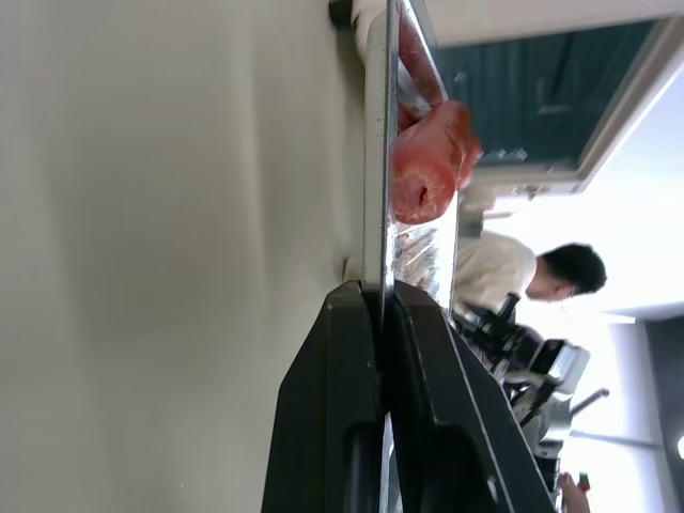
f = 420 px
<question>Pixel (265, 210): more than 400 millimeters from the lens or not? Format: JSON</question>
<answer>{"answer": false}</answer>
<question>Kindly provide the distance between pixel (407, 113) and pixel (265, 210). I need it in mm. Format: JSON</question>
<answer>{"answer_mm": 67}</answer>
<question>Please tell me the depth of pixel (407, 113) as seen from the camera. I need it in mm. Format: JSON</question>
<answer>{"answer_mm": 150}</answer>
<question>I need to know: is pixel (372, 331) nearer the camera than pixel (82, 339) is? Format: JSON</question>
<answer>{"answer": true}</answer>
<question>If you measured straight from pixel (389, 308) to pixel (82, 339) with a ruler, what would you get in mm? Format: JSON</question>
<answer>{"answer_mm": 74}</answer>
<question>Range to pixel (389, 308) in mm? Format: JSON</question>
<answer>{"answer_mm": 80}</answer>
